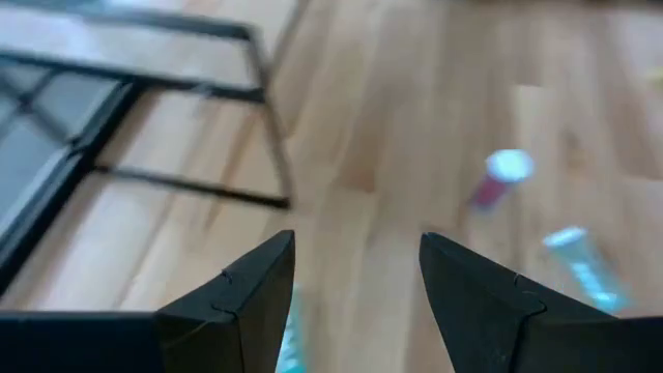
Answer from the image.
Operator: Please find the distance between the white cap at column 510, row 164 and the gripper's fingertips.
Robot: The white cap at column 510, row 164 is 19.3 centimetres away.
